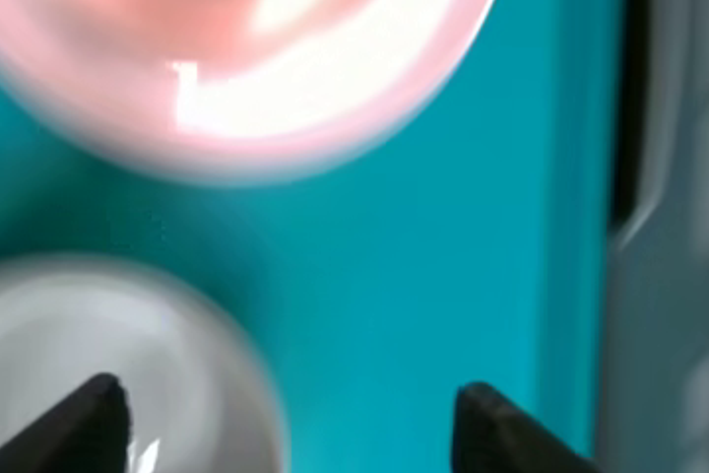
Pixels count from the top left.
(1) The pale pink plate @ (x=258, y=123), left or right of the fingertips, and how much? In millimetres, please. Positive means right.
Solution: -10
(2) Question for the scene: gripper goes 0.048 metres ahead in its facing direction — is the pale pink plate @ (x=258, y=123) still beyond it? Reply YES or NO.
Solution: YES.
